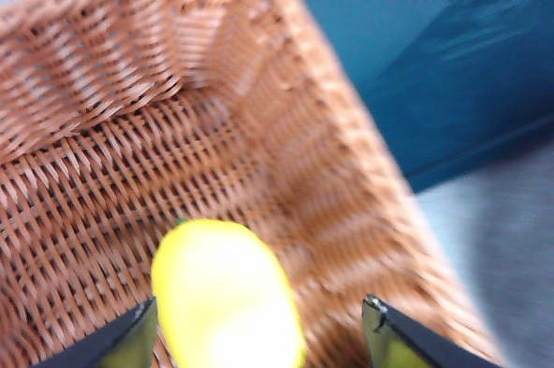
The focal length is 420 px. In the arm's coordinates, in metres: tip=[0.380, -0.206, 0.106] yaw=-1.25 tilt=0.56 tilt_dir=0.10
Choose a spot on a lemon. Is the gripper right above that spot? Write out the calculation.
Lemon: pixel (228, 315)
Spot straight below the gripper: (252, 309)
Error right in the image: about -0.009 m
Error up in the image: about -0.001 m
Image right, in the arm's axes = (cos(yaw), sin(yaw)) = (cos(-1.25), sin(-1.25)) = (0.315, -0.949)
Image up, in the arm's axes = (-sin(yaw), cos(yaw)) = (0.949, 0.315)
Move = error right * image right + error up * image up = -0.009 * (0.315, -0.949) + (-0.001) * (0.949, 0.315) = (-0.004, 0.008) m
Target = tip + move = (0.380, -0.206) + (-0.004, 0.008) = (0.376, -0.198) m
Length of the move = sqrt((-0.004)^2 + 0.008^2) = 0.009 m
Lined up (within 0.02 m)? 0.009 < 0.02, so yes
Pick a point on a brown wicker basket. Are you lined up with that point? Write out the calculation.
Brown wicker basket: pixel (116, 119)
Spot straight below the gripper: (252, 309)
Error right in the image: about -0.062 m
Error up in the image: about 0.094 m
Image right, in the arm's axes = (cos(yaw), sin(yaw)) = (cos(-1.25), sin(-1.25)) = (0.315, -0.949)
Image up, in the arm's axes = (-sin(yaw), cos(yaw)) = (0.949, 0.315)
Move = error right * image right + error up * image up = -0.062 * (0.315, -0.949) + 0.094 * (0.949, 0.315) = (0.070, 0.088) m
Target = tip + move = (0.380, -0.206) + (0.070, 0.088) = (0.450, -0.118) m
Length of the move = sqrt(0.070^2 + 0.088^2) = 0.112 m
Lined up (within 0.02 m)? 0.112 >= 0.02, so no
